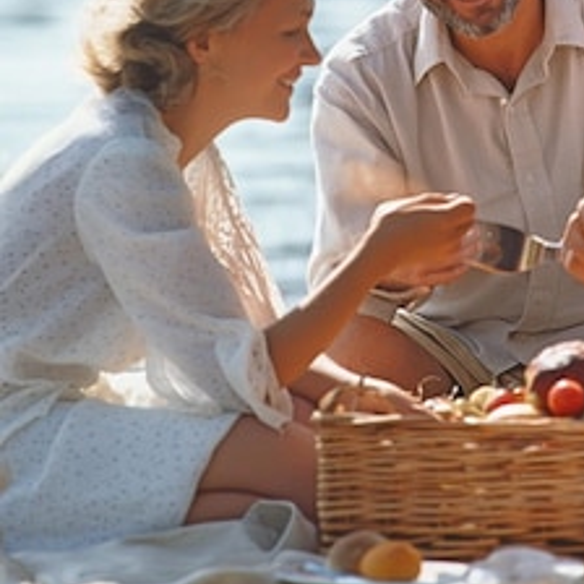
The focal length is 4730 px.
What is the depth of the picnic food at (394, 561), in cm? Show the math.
Edges: (359, 563), (422, 563)
Physical size ~ 9.6 cm
Apparent size = 422 - 359 = 63 px
Distance = focal length * physical size / apparent size = 4730 * 9.6 / 63 = 720.8 cm
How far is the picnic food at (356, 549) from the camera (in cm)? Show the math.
Edges: (371, 531), (336, 572)
Physical size ~ 8.3 cm
Apparent size = sqrt((371 - 336)**2 + (572 - 531)**2) = 54 px
Distance = focal length * physical size / apparent size = 4730 * 8.3 / 54 = 727.0 cm
